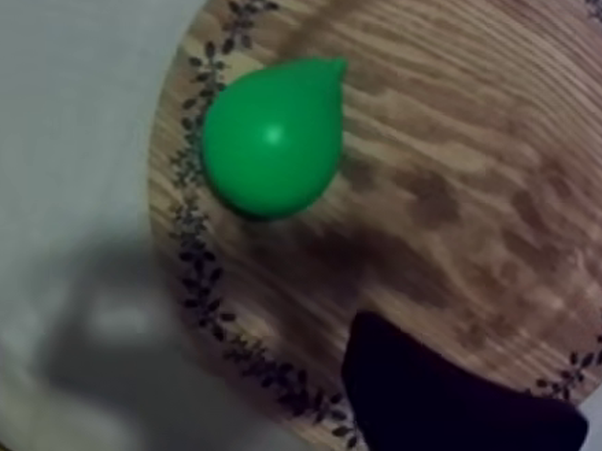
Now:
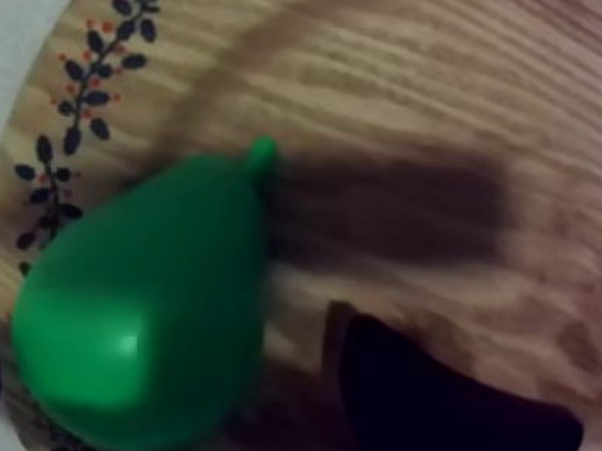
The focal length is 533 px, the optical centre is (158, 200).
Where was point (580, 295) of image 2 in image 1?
[525, 174]
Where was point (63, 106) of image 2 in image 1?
[225, 26]
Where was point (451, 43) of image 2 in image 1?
[447, 18]
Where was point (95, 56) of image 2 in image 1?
[247, 1]
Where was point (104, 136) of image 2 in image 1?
[248, 46]
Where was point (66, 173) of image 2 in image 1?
[222, 65]
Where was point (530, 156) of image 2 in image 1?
[492, 86]
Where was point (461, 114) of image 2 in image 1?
[451, 57]
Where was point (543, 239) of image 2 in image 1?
[500, 135]
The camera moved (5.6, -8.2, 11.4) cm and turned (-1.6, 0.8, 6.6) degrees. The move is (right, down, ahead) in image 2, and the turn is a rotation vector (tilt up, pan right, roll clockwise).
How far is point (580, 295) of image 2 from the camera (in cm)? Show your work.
Match in image 1: (525, 174)
Lens distortion: too large to triangulate
Depth ≈ 14.6 cm
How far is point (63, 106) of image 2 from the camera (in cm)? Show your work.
Match in image 1: (225, 26)
Lens distortion: too large to triangulate
Depth ≈ 18.2 cm
